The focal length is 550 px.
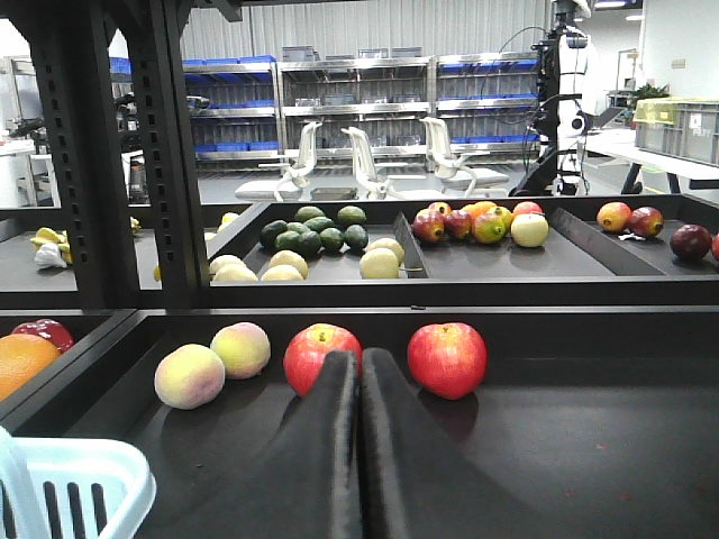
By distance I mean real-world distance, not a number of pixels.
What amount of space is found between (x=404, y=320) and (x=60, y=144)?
0.55 meters

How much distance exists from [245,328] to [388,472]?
70.6 cm

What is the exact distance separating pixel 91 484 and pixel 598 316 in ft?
2.12

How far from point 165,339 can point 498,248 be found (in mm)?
803

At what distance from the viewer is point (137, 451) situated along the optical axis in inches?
13.98

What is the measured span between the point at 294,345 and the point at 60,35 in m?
0.53

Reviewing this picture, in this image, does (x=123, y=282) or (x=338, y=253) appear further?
(x=338, y=253)

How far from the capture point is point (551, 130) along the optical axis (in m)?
2.31

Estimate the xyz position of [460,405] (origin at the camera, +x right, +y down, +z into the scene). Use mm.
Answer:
(127, 185, 675)

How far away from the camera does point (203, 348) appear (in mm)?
693

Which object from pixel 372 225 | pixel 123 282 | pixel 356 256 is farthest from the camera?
pixel 372 225

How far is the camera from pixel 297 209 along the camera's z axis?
62.69 inches

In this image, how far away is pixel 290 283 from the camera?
0.91 m

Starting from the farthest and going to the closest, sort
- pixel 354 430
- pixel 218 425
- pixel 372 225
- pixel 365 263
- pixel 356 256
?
pixel 372 225, pixel 356 256, pixel 365 263, pixel 218 425, pixel 354 430

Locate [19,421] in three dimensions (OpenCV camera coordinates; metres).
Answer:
(-0.328, 0.165, 0.551)

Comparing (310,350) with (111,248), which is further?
(111,248)

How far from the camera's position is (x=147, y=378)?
2.431 ft

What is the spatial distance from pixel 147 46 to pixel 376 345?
1.678ft

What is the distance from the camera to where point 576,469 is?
55.3cm

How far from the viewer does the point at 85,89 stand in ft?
2.61

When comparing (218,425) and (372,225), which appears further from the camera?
(372,225)

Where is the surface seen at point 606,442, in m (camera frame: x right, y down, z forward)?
(0.266, 0.201, 0.594)

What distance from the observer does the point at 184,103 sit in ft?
2.69
